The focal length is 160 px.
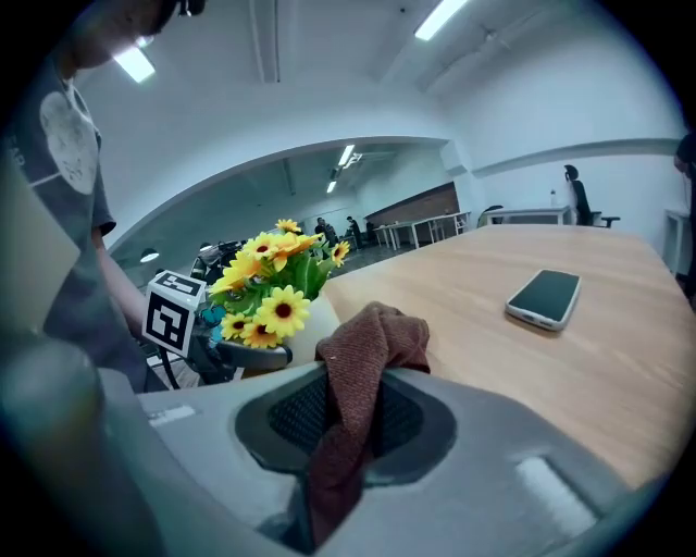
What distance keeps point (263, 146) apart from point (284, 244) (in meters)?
2.260

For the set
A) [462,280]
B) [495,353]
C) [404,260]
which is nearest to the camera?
[495,353]

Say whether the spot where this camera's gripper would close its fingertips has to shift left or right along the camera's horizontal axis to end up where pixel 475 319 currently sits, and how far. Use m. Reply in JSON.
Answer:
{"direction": "right", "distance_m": 0.170}

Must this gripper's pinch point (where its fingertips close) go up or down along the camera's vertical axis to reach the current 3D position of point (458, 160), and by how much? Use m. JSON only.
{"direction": "up", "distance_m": 2.109}

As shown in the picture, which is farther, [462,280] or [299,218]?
[299,218]

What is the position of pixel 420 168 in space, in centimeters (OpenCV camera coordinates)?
(163.4, -262.7, 327.5)

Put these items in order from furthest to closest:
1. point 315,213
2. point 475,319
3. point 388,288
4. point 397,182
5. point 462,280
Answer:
1. point 315,213
2. point 397,182
3. point 388,288
4. point 462,280
5. point 475,319

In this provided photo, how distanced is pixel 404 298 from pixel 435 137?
318.2 cm

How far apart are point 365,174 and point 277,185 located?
3.036 metres

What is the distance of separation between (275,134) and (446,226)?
3585 millimetres

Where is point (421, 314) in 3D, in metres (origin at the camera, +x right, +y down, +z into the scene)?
(0.107, 0.054, 0.235)

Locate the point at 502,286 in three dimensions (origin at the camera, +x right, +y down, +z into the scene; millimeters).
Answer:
(256, 12, 218)

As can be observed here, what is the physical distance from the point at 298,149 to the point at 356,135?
775 mm

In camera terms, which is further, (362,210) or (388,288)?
(362,210)

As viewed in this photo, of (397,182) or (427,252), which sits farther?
(397,182)

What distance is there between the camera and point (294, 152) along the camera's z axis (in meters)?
1.704

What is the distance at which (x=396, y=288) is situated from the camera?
1.187 ft

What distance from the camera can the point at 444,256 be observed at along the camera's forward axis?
0.481 m

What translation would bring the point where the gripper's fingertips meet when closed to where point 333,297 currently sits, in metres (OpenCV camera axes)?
(-0.038, -0.006, 0.308)

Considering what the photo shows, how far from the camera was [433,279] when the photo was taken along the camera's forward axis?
1.139ft

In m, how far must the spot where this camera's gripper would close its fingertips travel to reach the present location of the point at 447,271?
0.355

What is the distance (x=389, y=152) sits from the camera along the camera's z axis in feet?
11.918

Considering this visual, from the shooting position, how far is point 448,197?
9.689 feet

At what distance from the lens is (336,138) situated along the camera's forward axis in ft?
5.584

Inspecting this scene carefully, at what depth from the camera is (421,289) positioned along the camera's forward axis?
31.8 cm

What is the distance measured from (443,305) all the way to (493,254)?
0.292 m

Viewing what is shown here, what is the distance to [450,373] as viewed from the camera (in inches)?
5.07
